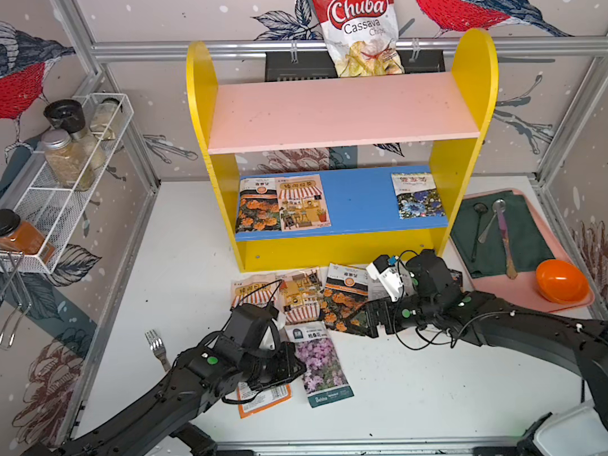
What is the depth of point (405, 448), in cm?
77.8
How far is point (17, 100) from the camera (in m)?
0.764
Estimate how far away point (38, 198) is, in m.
0.753
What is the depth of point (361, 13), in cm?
84.2
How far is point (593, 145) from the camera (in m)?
1.051
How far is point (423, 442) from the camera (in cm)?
80.0
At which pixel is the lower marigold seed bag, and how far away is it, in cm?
(259, 200), 99.0 cm
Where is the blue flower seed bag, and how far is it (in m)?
(418, 196), 0.996 m
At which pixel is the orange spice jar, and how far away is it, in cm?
(5, 228), 59.8 cm
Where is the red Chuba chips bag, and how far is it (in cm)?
(356, 11), 83.2 cm
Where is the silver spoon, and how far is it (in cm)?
(499, 205), 113.7 cm
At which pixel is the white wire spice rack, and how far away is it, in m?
(27, 238), 0.637 m
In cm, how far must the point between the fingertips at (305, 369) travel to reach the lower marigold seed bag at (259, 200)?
40.2
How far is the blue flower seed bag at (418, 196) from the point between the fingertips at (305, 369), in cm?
47.6
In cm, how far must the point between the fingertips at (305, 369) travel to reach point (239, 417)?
16.0
